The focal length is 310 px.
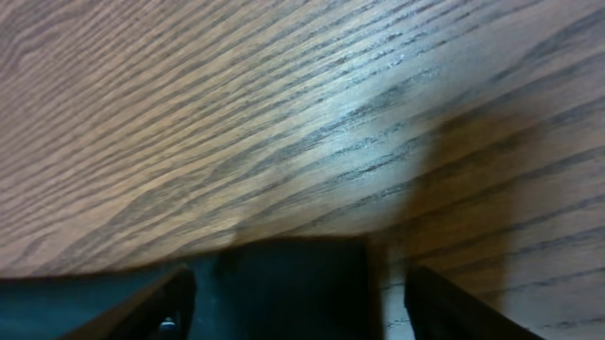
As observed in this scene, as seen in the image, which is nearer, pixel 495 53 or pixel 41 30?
pixel 495 53

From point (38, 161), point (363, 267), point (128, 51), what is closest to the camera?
point (363, 267)

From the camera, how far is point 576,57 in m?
0.076

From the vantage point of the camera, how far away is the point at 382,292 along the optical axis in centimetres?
10.2

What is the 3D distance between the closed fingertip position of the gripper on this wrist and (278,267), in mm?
20

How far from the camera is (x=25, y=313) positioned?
172mm

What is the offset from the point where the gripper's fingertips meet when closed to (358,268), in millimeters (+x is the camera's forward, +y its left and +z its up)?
(7, -20, 1)

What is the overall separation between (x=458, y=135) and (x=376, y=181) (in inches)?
1.06

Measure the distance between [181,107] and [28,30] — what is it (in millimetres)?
92

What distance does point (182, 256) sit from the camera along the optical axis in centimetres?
12.9

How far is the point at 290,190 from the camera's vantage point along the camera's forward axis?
0.353ft

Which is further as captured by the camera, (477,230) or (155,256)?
(155,256)

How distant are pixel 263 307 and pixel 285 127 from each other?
0.228ft

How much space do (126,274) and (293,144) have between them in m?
0.105

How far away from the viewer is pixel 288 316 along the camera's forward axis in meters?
0.114

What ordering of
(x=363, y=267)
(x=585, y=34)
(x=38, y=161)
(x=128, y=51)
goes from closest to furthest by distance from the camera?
(x=585, y=34), (x=363, y=267), (x=128, y=51), (x=38, y=161)

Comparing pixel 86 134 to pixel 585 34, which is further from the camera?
pixel 86 134

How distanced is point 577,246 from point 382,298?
5.6 cm

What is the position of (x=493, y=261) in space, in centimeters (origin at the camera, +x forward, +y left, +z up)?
(8.9, -5.7, -2.7)

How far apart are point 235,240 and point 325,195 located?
41mm

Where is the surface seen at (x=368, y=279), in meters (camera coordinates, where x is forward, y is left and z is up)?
(0.103, -0.023, -0.037)

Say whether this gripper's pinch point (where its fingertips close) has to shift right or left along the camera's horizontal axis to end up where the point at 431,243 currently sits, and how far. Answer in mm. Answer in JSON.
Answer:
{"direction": "right", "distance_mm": 41}

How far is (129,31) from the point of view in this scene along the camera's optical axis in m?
0.121

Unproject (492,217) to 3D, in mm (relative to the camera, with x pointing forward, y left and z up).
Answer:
(87, -55, -14)

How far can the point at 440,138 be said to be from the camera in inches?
3.50

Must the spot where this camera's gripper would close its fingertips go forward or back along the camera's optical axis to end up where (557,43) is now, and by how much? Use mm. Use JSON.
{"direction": "back", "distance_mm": 18}

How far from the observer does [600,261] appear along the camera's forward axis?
80mm
